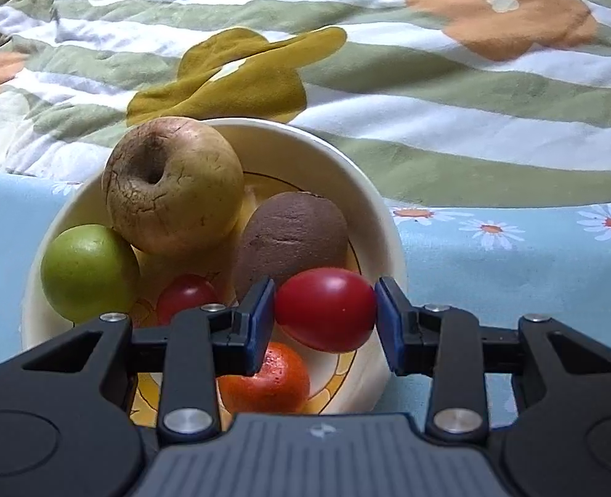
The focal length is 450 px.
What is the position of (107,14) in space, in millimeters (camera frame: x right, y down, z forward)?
(-379, -423, 722)

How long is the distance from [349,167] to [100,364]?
0.17 meters

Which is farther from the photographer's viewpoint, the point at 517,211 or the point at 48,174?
the point at 48,174

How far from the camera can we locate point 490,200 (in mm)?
436

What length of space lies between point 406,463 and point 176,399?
0.04 m

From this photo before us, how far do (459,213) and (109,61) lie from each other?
636 mm

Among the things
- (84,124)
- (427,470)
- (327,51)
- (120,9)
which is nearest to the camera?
(427,470)

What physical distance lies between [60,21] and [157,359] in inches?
36.96

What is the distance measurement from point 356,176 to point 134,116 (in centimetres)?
46.2

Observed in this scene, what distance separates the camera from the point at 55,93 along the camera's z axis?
648mm

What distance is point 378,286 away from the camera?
0.14m

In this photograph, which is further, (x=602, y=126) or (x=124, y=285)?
(x=602, y=126)

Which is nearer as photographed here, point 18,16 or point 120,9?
point 120,9

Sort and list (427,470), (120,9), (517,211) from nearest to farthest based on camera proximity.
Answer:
1. (427,470)
2. (517,211)
3. (120,9)

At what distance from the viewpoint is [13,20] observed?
2.554 feet

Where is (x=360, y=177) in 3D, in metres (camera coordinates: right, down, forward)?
(0.026, -0.034, 0.217)

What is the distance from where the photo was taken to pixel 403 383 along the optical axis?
0.678ft

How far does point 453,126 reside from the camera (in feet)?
1.58

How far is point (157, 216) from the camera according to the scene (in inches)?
7.89

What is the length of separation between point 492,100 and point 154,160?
424 mm

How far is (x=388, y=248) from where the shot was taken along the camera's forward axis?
200 millimetres

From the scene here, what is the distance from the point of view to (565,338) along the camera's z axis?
0.08m

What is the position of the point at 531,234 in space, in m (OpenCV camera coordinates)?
(0.124, -0.004, 0.232)
